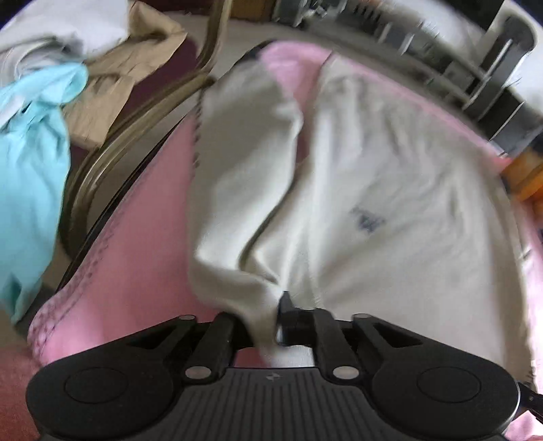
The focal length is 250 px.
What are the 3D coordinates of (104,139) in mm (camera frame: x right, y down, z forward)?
(-145, -85, 168)

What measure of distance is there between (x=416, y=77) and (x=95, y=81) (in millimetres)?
2479

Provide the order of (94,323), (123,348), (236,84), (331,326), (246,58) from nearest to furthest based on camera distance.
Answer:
(123,348), (331,326), (94,323), (236,84), (246,58)

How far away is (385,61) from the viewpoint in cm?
165.4

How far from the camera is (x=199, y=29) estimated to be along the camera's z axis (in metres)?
0.272

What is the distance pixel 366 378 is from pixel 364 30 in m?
2.344

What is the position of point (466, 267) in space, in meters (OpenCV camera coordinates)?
(0.216, 0.032, 0.221)

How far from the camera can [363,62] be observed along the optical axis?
147.3cm

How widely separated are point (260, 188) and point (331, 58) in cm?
39.8

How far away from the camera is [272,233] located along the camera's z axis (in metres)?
0.168

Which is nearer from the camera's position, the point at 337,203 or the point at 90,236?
the point at 90,236

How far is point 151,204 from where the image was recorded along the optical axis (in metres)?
0.181

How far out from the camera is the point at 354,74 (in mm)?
380

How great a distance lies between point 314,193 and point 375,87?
0.326 meters

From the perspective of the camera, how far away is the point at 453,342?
178mm

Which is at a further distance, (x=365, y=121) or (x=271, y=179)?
(x=365, y=121)

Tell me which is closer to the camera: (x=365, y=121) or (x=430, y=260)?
(x=430, y=260)

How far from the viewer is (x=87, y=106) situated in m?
0.145

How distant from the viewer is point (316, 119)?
10.79 inches

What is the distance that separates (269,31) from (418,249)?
2020mm

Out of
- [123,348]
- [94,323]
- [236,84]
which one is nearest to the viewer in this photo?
[123,348]

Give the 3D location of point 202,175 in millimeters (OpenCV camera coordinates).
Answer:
(-56, -49, 187)

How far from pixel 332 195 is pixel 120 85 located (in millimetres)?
222
